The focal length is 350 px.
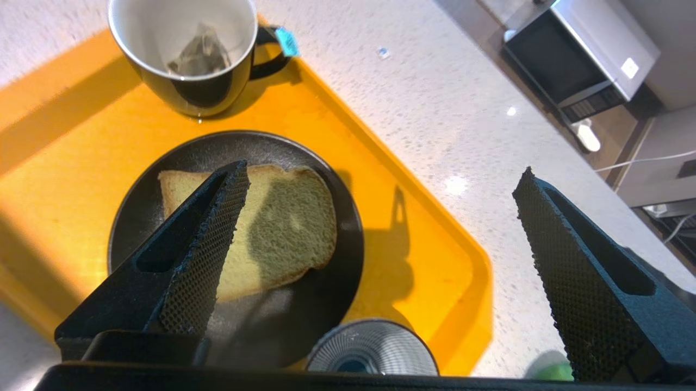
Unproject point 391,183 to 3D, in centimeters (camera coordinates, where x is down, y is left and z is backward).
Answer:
(-1.5, -4.2, -35.7)

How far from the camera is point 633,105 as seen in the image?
177.7cm

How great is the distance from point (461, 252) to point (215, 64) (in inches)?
11.71

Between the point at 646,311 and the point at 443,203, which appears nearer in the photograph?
the point at 646,311

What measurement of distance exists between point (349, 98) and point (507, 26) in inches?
60.82

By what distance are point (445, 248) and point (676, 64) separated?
182.4cm

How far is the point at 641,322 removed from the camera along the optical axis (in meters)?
0.07

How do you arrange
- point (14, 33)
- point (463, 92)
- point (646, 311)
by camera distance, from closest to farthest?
point (646, 311) < point (14, 33) < point (463, 92)

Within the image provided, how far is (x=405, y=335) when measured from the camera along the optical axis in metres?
0.28

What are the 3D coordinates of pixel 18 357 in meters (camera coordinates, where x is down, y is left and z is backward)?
(0.115, 0.239, -0.249)

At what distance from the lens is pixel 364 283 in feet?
1.10

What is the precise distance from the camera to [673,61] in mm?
1481

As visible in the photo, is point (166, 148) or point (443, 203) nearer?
point (166, 148)

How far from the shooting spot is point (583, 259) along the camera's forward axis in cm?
8.7

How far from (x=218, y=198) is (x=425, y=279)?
0.950 feet

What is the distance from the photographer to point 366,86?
367 millimetres

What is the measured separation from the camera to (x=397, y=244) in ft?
1.15

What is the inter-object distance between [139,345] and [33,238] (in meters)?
0.29

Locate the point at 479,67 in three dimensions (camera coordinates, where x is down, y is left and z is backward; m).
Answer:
(-0.156, -0.154, -0.416)

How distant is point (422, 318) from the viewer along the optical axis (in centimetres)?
34.6

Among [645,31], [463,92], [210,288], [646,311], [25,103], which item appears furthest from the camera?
[645,31]

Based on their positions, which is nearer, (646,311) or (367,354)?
(646,311)

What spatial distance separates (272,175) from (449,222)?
0.18 metres
